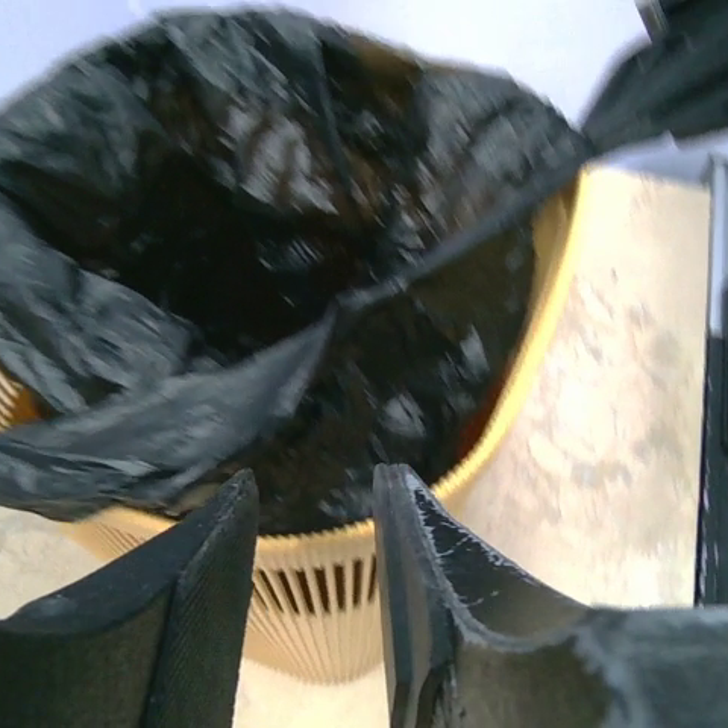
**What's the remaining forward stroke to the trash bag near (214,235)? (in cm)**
20.5 centimetres

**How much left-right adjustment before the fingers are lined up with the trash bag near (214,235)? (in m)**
0.070 metres left

